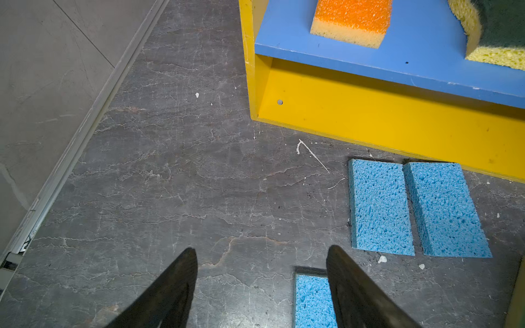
Can you confirm whether the blue sponge seen at (447, 220) is to the right of the gripper? (Y/N) -> Y
When the light-blue sponge seen at (314, 305) is moved to the blue sponge seen at (447, 220), does it go right or left in the photo? -> Right
Which way in the image, up or down, should the robot move the blue sponge seen at (447, 220) to put it at the light-blue sponge seen at (314, 305)? -> Down
